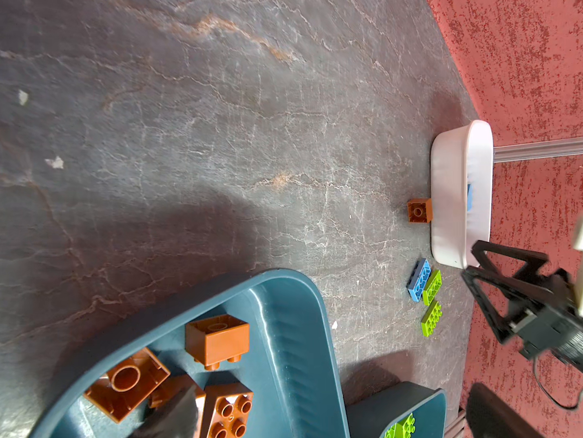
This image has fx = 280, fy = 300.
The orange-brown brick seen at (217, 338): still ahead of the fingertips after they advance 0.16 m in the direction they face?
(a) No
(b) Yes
a

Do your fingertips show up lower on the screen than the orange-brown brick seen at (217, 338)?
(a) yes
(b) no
a

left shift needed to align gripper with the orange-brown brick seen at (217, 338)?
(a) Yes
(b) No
a

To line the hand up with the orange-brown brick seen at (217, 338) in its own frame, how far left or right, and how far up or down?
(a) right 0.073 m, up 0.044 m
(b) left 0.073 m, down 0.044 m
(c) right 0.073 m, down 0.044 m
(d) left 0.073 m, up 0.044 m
b

